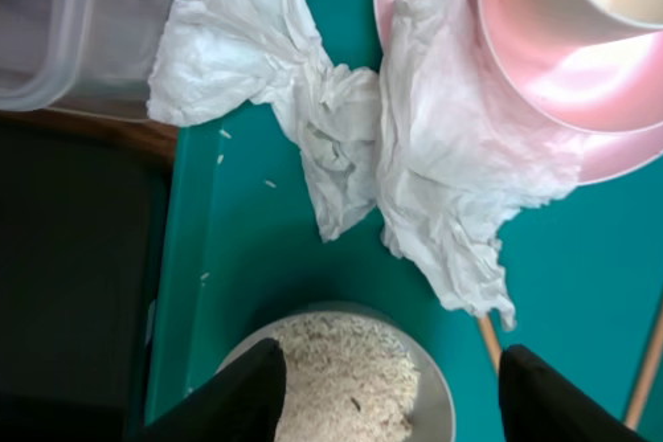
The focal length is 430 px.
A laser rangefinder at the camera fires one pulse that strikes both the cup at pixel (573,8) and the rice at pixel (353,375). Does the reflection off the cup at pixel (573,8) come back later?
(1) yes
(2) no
(2)
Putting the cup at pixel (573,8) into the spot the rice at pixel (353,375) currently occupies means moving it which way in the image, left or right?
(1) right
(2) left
(2)
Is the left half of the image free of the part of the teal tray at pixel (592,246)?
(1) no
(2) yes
(2)
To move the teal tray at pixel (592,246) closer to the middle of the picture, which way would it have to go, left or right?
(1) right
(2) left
(2)
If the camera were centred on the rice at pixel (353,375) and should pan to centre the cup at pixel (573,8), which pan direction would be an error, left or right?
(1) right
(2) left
(2)
